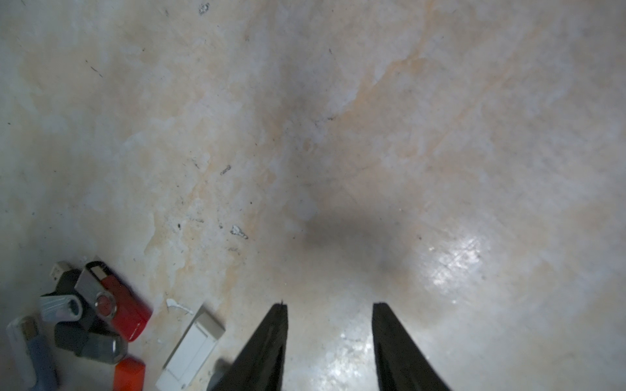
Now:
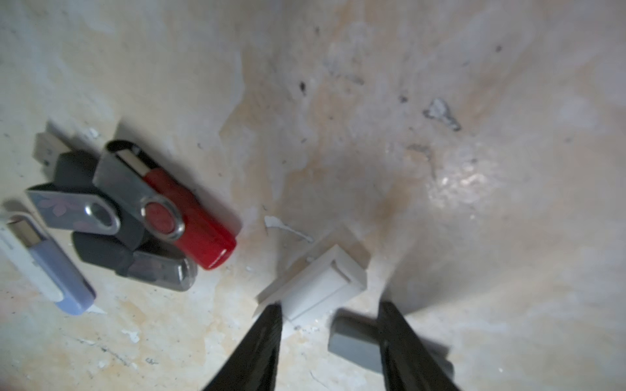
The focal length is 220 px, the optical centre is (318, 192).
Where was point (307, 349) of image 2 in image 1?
out of view
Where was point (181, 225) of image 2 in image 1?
[115, 308]
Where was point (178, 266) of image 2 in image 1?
[113, 341]
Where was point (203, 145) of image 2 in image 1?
[136, 259]
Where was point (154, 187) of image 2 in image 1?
[104, 286]
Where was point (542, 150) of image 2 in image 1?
[284, 245]
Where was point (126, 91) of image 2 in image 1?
[103, 235]
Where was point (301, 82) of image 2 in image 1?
[178, 224]
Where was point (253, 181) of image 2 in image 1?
[160, 276]
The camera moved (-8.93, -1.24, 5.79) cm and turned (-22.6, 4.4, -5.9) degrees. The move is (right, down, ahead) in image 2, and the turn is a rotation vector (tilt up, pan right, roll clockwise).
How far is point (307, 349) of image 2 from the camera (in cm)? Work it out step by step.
Match in image 1: out of view, so can't triangulate
Depth ≈ 11.2 cm
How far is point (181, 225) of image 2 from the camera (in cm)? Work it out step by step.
Match in image 1: (115, 308)
Lens distortion: small, but non-square pixels can throw off triangulation
Depth ≈ 8.0 cm
